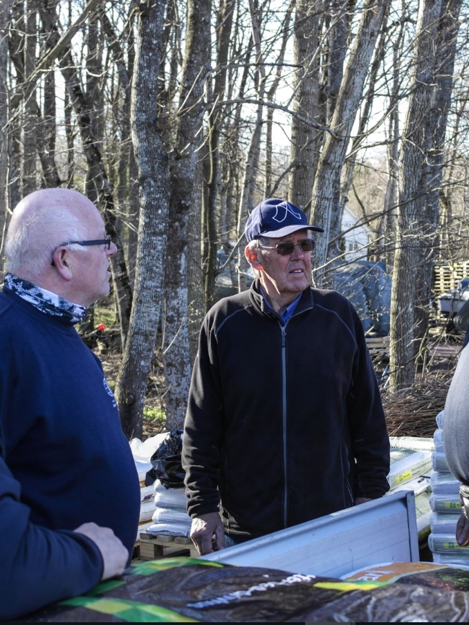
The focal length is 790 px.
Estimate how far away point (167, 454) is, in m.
4.53
